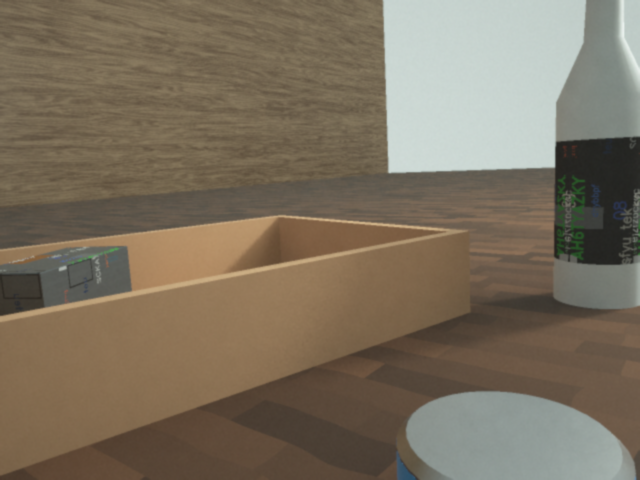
Input: The surface at <102, 417> is how far from the camera? Use millimeters.
Output: Approx. 283 mm.
Input: Check which of the surface at <327, 257> and the surface at <143, 17> is farther from the camera.
Output: The surface at <143, 17>.
Input: So how far away from us is the surface at <190, 215> in this picture? Use millimeters.
Output: Approx. 1641 mm.
Input: Please report the distance between the lens and the surface at <348, 270>. Use millimeters.
Output: Approx. 384 mm.
